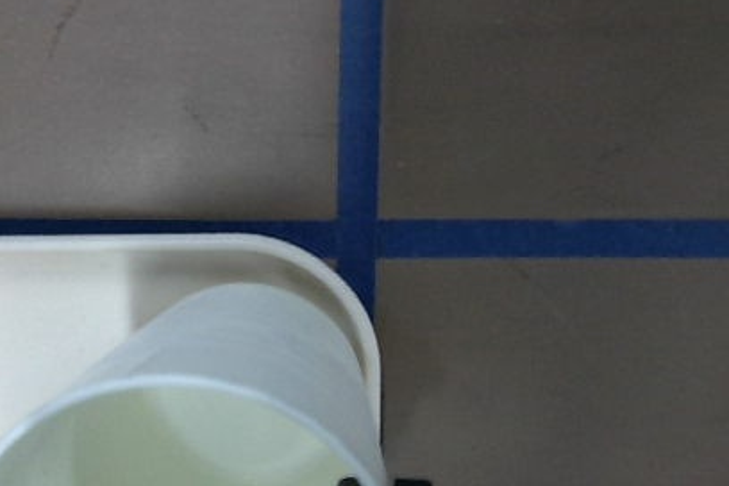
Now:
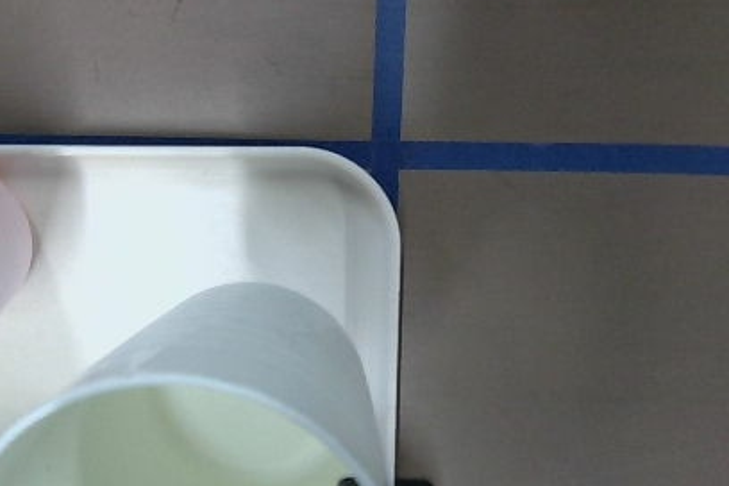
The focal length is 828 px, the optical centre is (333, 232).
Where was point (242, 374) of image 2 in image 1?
moved
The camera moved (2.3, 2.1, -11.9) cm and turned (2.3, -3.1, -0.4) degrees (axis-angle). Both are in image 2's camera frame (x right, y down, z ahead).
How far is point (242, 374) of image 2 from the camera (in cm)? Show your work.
Match in image 1: it moved, so can't triangulate
Depth ≈ 14.6 cm
